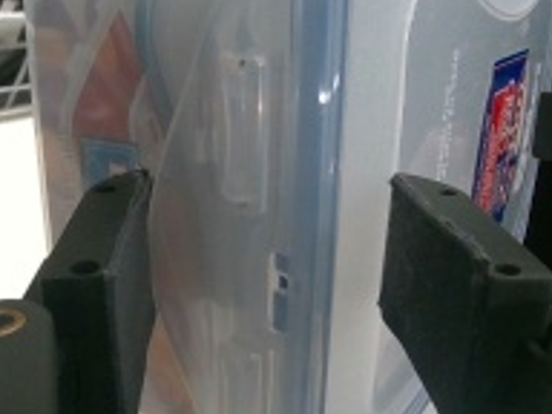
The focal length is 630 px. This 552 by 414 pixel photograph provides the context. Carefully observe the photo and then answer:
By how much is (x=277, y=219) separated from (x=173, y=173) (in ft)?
0.092

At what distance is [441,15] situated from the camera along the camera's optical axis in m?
0.162

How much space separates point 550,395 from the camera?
76mm

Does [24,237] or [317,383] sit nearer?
[317,383]

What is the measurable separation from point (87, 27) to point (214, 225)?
52 millimetres

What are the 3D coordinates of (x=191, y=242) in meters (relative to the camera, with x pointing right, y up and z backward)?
(-0.018, -0.008, -0.133)

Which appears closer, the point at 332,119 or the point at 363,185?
the point at 332,119

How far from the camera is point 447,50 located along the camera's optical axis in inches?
6.75

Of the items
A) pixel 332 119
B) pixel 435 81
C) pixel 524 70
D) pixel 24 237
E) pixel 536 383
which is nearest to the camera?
pixel 536 383

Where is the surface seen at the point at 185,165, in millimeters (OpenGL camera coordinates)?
(-19, 8, -126)

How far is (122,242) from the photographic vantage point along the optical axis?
8.9cm

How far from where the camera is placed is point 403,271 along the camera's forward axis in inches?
4.26

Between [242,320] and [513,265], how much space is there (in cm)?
6.1

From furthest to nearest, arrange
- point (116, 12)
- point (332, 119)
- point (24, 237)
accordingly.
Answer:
point (24, 237)
point (116, 12)
point (332, 119)

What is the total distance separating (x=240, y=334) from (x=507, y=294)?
0.209ft

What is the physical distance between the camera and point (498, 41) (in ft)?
0.678

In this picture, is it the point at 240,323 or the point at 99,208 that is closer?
the point at 99,208

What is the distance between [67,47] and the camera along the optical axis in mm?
139

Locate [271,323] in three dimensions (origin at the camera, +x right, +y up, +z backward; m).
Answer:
(-0.001, -0.023, -0.124)

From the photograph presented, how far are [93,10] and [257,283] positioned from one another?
6.7cm

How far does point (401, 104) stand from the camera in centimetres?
14.6

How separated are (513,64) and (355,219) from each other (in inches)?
4.98

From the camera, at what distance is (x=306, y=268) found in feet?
0.376
